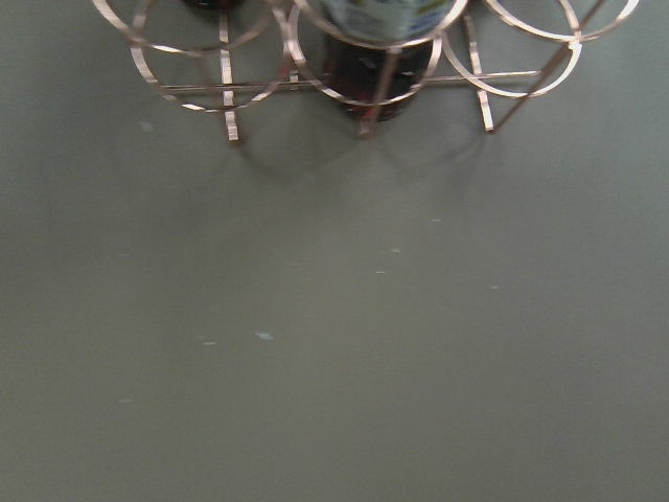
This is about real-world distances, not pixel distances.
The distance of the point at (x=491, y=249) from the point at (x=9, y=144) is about thirty-four centimetres.
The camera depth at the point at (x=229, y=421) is thirty-one centimetres.
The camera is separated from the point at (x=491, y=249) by thirty-five centimetres.
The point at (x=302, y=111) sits thirty-six centimetres from the camera.
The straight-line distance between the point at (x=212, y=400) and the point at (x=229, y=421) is two centimetres.
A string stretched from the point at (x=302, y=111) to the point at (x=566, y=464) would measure thirty centimetres.
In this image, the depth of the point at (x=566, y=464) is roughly thirty-two centimetres.
